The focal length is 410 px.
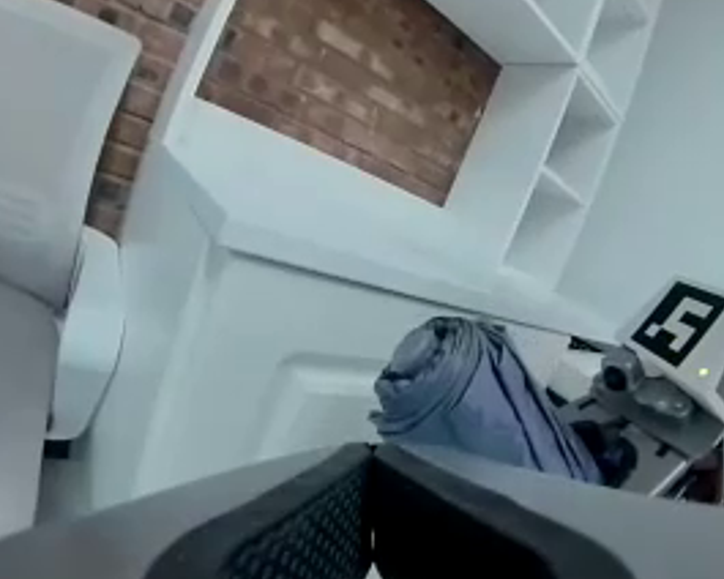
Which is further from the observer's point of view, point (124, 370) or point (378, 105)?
point (378, 105)

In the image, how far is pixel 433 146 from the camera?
3.417 feet

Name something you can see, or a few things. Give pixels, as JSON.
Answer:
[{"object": "folded blue umbrella", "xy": [474, 391]}]

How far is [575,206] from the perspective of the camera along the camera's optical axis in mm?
1004

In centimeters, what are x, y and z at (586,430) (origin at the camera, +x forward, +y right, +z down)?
(25.7, 15.1, 9.8)

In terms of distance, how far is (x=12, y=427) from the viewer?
36.7cm

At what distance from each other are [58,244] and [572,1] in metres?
1.160

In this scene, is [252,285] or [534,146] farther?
[534,146]

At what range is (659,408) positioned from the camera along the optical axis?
0.690 feet

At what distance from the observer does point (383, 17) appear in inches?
32.20

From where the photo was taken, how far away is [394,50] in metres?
0.866

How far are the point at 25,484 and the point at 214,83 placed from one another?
705 millimetres

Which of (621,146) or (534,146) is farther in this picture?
(621,146)

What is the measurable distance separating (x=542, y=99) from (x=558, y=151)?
27.2 centimetres

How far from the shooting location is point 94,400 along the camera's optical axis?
1.293ft

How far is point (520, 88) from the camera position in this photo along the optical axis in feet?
2.917

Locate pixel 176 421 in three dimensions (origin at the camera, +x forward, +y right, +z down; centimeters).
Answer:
(22.1, -10.5, 7.7)

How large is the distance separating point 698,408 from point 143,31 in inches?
34.77
